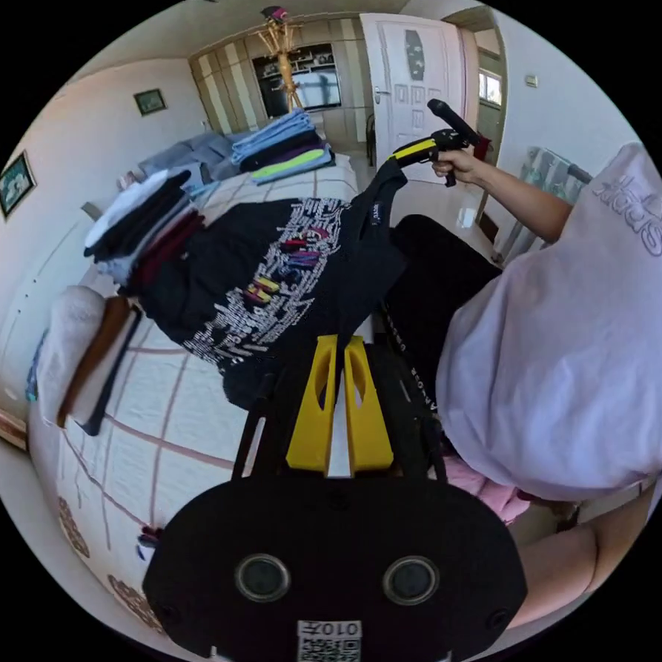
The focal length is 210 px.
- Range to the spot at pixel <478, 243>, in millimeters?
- 1576 mm
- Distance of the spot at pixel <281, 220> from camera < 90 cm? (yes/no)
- Yes
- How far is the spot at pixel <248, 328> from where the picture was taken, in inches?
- 17.2 in
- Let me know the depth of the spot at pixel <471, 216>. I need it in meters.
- 1.826 m
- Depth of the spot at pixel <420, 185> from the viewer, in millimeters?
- 2311 mm
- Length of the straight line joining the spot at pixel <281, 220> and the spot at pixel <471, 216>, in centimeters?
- 227.5 cm
